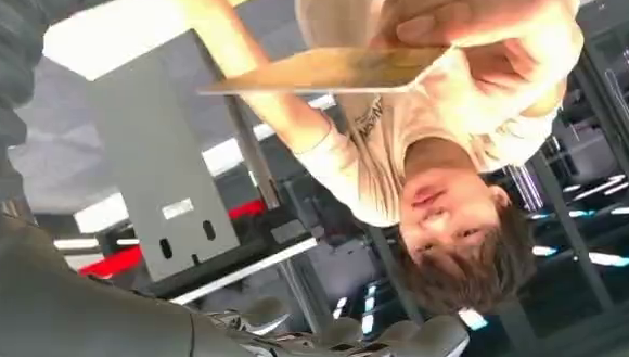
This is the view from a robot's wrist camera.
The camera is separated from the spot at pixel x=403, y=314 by 342.0 centimetres.
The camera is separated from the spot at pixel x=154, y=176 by 108.6 centimetres.
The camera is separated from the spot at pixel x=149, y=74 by 115.9 centimetres.
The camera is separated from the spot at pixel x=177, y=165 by 109.6 centimetres.
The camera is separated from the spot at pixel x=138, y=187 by 107.7 centimetres.
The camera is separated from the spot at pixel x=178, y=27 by 61.2 centimetres.
